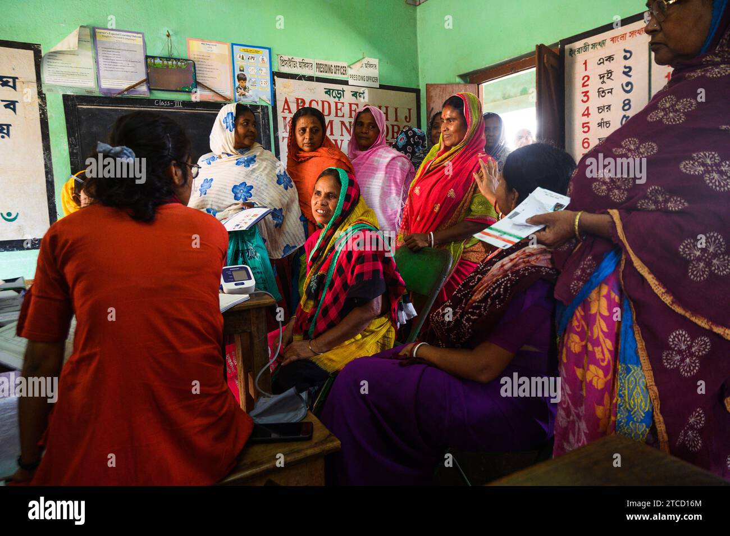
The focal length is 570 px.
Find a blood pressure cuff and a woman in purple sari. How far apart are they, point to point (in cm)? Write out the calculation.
Blood pressure cuff: at (279, 408), depth ≈ 143.7 cm
Woman in purple sari: at (462, 363), depth ≈ 146.3 cm
Offset across the image ≈ 47.6 cm
Depth offset = 146.3 - 143.7 = 2.6 cm
Total distance = √(offset across the image² + depth offset²) = √(47.6² + 2.6²) = 47.7 cm
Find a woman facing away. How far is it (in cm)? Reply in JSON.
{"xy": [131, 331], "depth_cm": 112.3}
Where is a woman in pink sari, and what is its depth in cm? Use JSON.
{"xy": [451, 194], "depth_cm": 265.4}
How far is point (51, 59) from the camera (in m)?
3.26
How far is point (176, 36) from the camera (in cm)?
360.7
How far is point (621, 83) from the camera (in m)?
2.96
